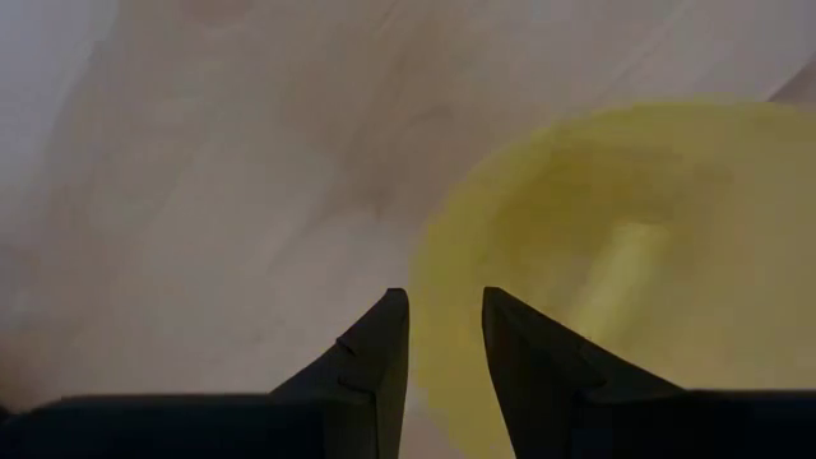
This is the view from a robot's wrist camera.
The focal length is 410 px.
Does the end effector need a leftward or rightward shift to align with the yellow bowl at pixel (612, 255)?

Right

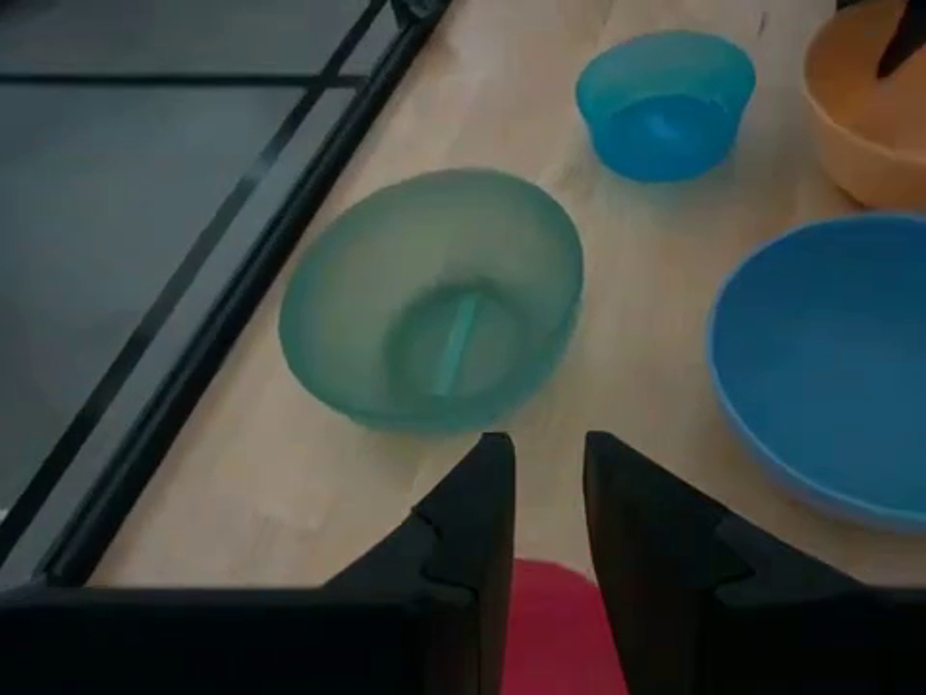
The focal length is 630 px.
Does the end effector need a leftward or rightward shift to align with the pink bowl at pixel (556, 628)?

Right

